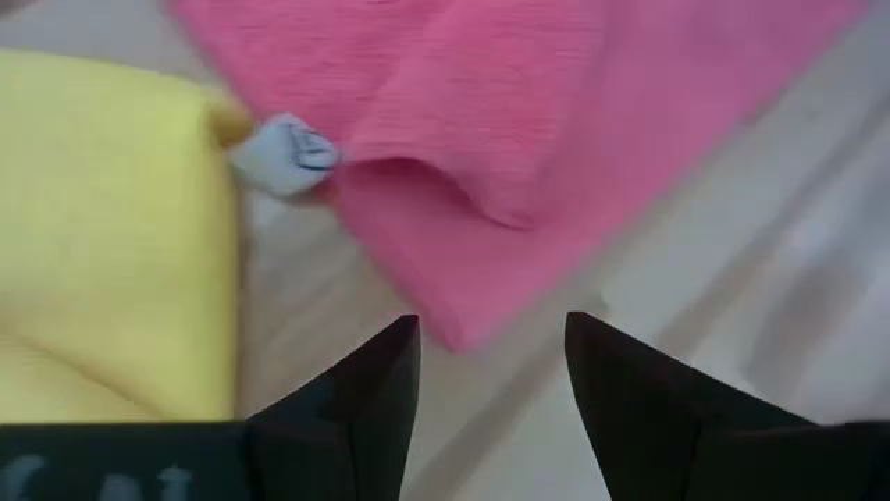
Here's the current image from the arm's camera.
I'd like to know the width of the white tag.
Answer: 2.4 cm.
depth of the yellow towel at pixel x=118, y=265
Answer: 11.0 cm.
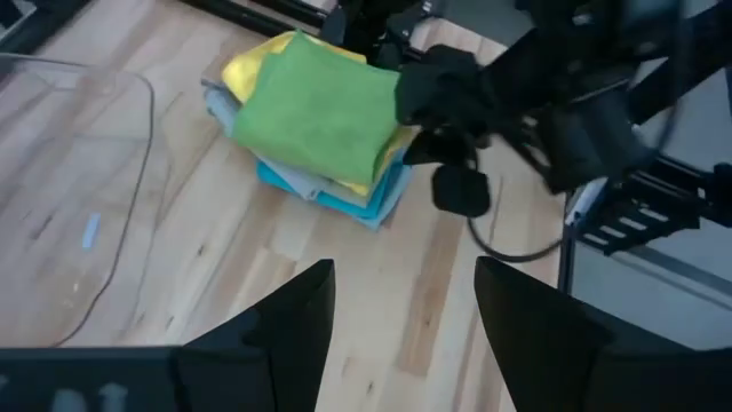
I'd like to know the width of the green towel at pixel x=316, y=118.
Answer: 14.5 cm.
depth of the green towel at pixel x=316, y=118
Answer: 37.7 cm.
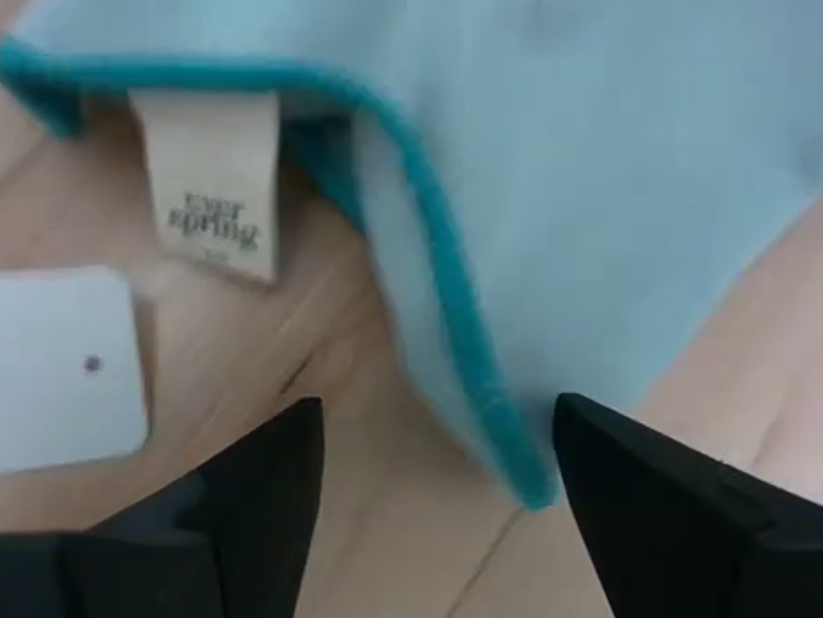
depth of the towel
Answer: 12.8 cm.
